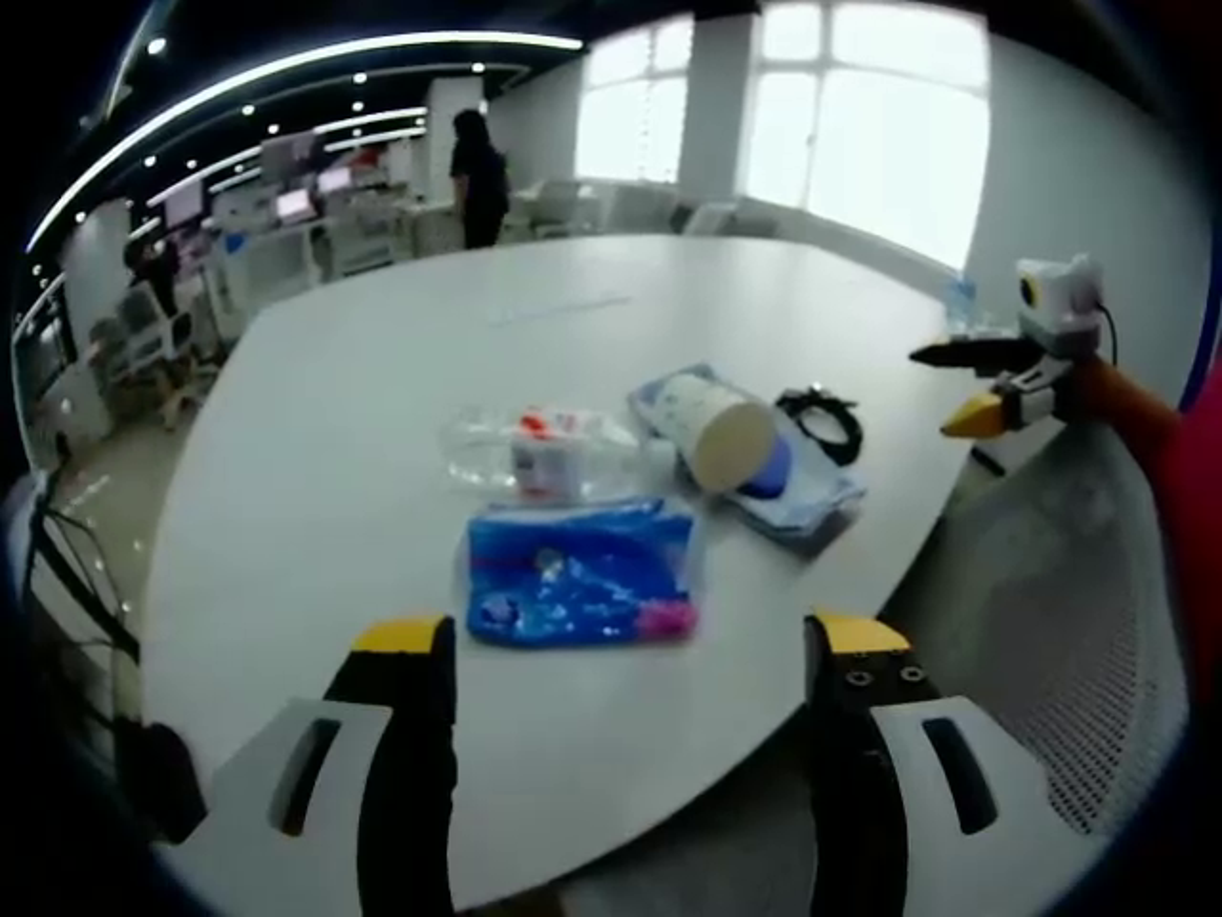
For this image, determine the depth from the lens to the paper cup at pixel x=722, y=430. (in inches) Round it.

10in, roughly.

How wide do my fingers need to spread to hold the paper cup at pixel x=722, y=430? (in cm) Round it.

I'd estimate 6cm.

